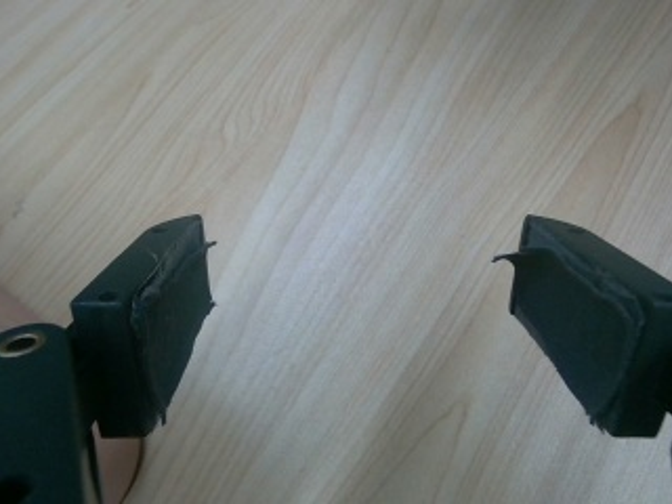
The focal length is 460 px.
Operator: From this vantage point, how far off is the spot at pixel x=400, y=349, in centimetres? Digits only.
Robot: 16.5
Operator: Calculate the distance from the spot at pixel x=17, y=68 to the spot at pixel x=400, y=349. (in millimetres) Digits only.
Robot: 303
